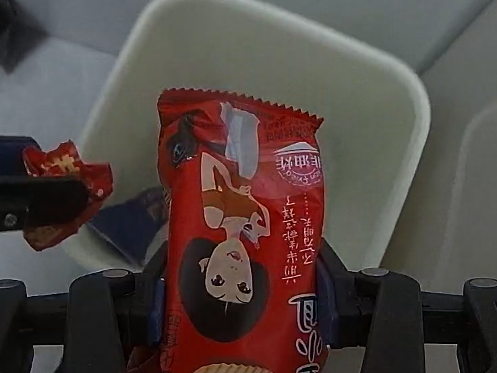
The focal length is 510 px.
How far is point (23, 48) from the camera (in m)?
0.79
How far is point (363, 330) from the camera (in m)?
0.09
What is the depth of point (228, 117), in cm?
12.0
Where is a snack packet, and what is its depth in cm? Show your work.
Location: (244, 238)
Opposite edges: (168, 238), (322, 238)
Span in pixels = 322 - 168 = 154 px
Physical span ≈ 3.4 cm
Distance from the camera = focal length × physical span / span in pixels = 510 × 3.4 / 154 = 11.3 cm
